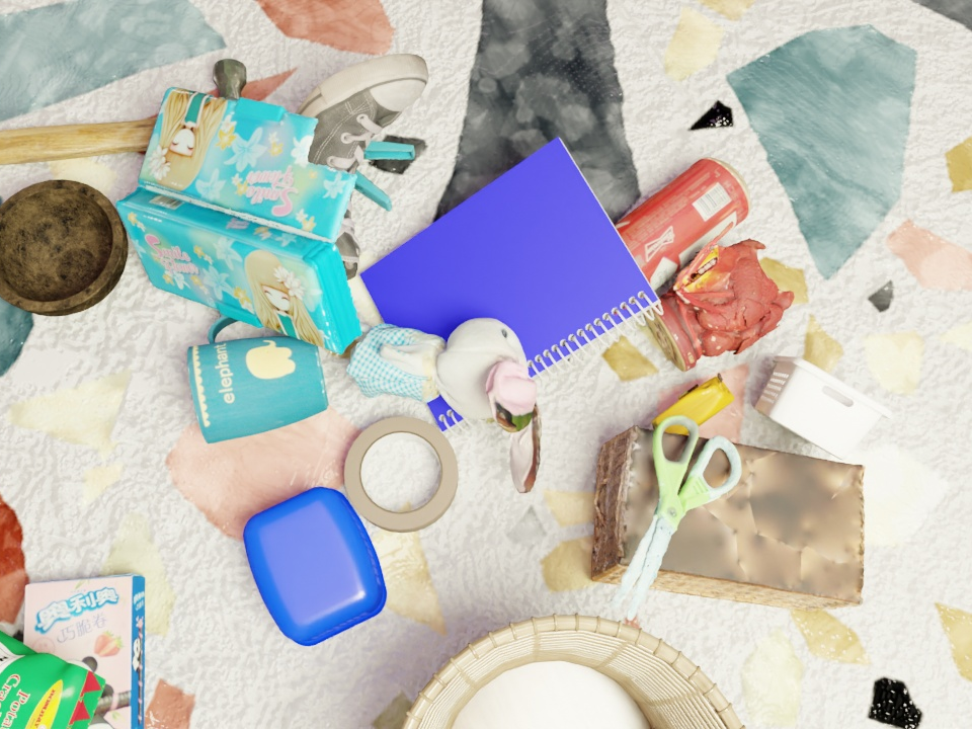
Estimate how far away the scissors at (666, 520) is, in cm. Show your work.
Edges: (735, 446), (613, 606)
Physical size across the view ≈ 13.5 cm
Size in the image = √((735 - 613)² + (606 - 446)²) = 201 px
Focal length ≈ 930 px
Depth = focal length × physical size / size in the image = 930 × 13.5 / 201 = 62.5 cm
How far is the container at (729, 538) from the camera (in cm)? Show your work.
Edges: (593, 502), (864, 540)
Physical size across the view ≈ 21.2 cm
Size in the image = √((864 - 593)² + (540 - 502)²) = 274 px
Depth = focal length × physical size / size in the image = 930 × 21.2 / 274 = 72.0 cm
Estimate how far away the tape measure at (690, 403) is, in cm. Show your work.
Edges: (653, 427), (722, 379)
Physical size across the view ≈ 7.0 cm
Size in the image = √((722 - 653)² + (427 - 379)²) = 84 px
Depth = focal length × physical size / size in the image = 930 × 7.0 / 84 = 77.5 cm
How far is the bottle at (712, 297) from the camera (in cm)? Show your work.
Edges: (671, 361), (791, 292)
Physical size across the view ≈ 11.5 cm
Size in the image = √((791 - 671)² + (361 - 292)²) = 138 px
Depth = focal length × physical size / size in the image = 930 × 11.5 / 138 = 77.5 cm
